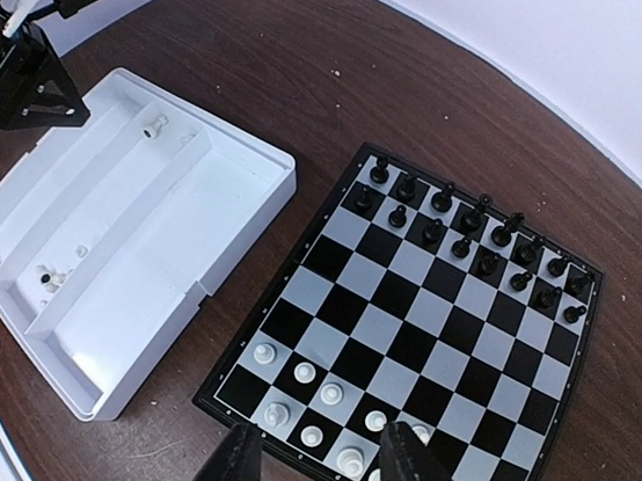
How far in front of the tool tip does the board at (430, 342) sit along the approach axis, ignoring sideways offset (cm)? 17.2
how much left or right till im lined up with the board at (430, 342)
Measure in cm. Positive means right. 9.0
Tell me the along-axis distance from the gripper's tips to the tiny white plastic chessman at (304, 371). Measure in cm. 15.4
How far forward of the tool tip is the white tray at (147, 220), along the tool axis (cm)? 26.7
By how much, and which way, is the black chessmen at (502, 234) off to the side of the gripper (cm)? Positive means right. 16.7
Along the approach direction, how far must the gripper still advance to reach the black chessmen at (502, 234) (cm)? 23.7
